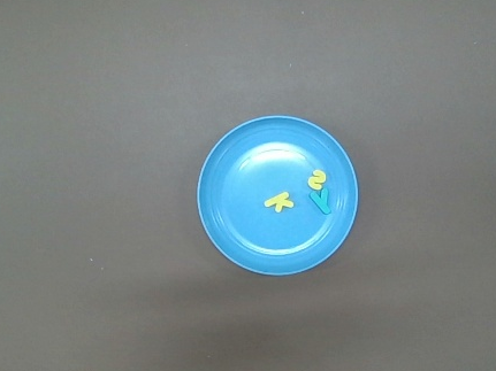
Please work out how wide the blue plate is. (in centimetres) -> Best guess: 19.8 centimeters.
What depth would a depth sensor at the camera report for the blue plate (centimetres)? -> About 57.0 centimeters from the camera.
